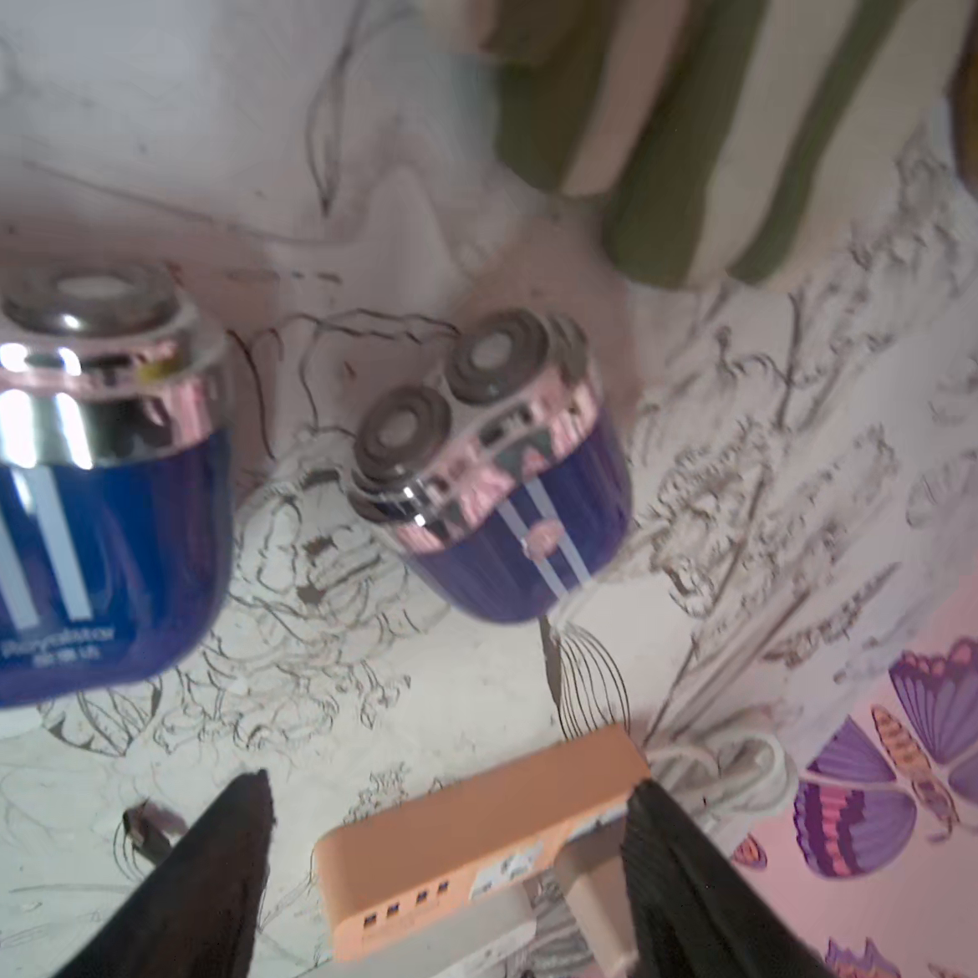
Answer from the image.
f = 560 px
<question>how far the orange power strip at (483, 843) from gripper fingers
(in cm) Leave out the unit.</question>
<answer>16.6</answer>
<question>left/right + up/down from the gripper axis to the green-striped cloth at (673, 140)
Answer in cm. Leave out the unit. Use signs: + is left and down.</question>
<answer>[-4.3, -9.6]</answer>
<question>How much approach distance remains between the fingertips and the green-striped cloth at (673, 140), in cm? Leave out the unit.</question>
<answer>6.3</answer>
